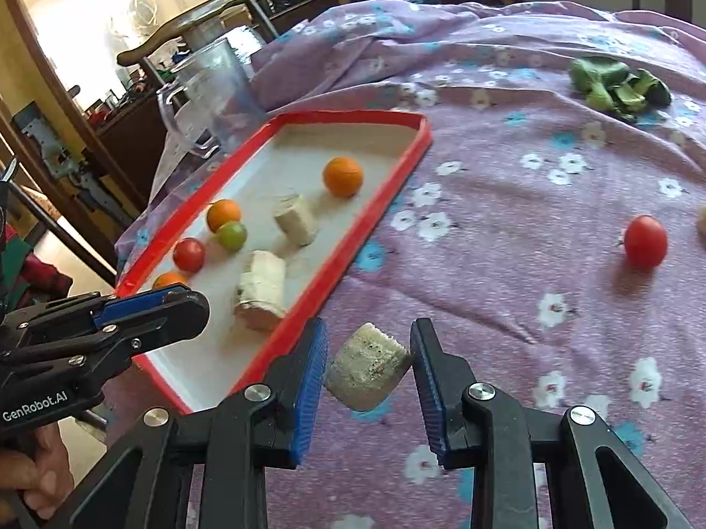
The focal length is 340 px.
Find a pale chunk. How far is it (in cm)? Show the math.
Pixel: (365, 366)
Endpoints: (339, 348), (393, 390)
Apparent size = √((393 - 339)² + (390 - 348)²) = 68 px
Physical size ≈ 2.3 cm
Distance = focal length · physical size / apparent size = 340 · 2.3 / 68 = 11.5 cm
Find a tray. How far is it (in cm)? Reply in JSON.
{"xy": [391, 184], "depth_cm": 25.7}
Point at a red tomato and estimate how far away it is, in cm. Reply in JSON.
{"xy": [645, 241], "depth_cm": 15.7}
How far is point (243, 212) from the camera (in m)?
0.333
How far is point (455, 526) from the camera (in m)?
0.117
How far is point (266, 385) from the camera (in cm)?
8.1
